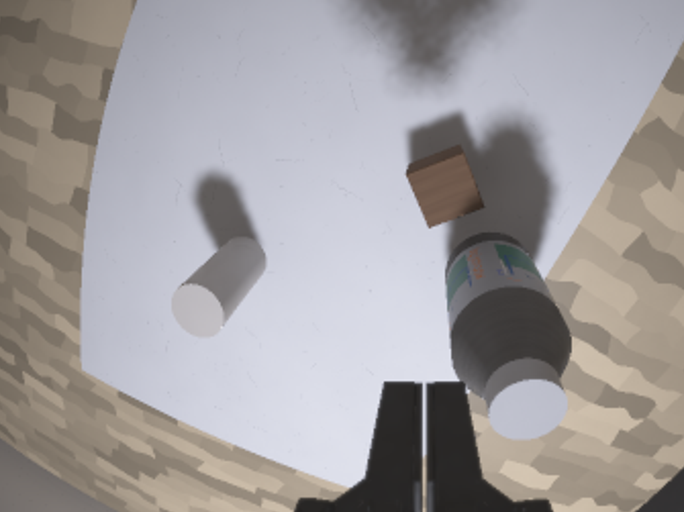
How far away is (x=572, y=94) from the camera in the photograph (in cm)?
20.9

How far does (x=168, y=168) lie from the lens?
26.7 centimetres

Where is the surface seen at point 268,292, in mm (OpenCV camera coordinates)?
(-48, 23, 287)

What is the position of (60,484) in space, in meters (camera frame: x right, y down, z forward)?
(-0.380, 0.271, 0.449)

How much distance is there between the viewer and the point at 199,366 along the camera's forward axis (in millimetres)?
322

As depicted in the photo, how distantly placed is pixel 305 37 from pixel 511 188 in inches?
5.59

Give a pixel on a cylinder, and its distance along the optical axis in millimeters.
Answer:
(219, 286), 221 millimeters

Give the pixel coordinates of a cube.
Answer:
(444, 186)

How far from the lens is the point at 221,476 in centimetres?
37.2

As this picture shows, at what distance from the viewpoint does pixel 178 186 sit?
27.1 centimetres

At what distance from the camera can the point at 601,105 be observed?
0.21 metres

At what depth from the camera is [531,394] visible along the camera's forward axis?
5.53 inches

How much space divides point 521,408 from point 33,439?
548 mm

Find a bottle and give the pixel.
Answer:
(507, 335)

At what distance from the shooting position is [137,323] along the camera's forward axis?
31.8 centimetres
